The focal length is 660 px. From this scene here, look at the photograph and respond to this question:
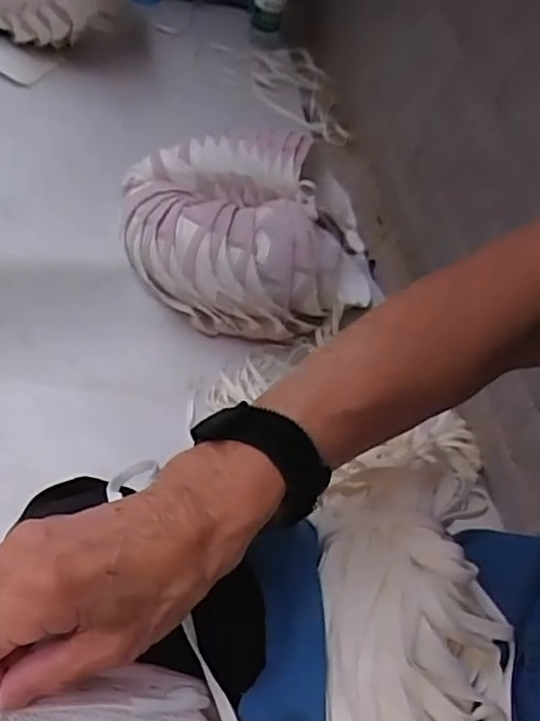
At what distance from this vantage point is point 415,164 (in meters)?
1.30

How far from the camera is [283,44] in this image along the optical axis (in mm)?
1616

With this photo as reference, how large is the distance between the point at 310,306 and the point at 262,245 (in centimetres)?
11.6

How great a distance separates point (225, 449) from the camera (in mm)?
283

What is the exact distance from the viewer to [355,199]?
4.276ft

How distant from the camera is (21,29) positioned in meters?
1.40

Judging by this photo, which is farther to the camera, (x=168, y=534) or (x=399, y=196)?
(x=399, y=196)

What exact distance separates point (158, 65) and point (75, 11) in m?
0.21

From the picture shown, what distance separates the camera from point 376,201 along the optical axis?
1.31 metres

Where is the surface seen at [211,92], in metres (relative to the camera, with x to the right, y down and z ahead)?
(-0.135, -0.527, 1.509)

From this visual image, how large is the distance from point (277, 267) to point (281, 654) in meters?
0.67

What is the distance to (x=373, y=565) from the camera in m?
0.35

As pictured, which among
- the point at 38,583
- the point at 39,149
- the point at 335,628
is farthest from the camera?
the point at 39,149

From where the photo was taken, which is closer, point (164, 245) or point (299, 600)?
point (299, 600)

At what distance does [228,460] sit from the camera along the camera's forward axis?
0.904 feet

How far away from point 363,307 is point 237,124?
67.5cm

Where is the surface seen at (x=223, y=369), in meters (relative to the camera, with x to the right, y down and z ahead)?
(-0.072, 0.020, 0.990)

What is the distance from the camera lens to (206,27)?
1.60 metres

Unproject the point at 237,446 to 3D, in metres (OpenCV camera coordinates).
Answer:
(-0.014, 0.037, 0.280)

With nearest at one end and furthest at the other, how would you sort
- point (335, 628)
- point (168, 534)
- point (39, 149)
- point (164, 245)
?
1. point (168, 534)
2. point (335, 628)
3. point (164, 245)
4. point (39, 149)

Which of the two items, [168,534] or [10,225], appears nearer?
[168,534]

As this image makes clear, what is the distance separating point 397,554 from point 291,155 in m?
0.85

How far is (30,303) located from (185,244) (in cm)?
23.0
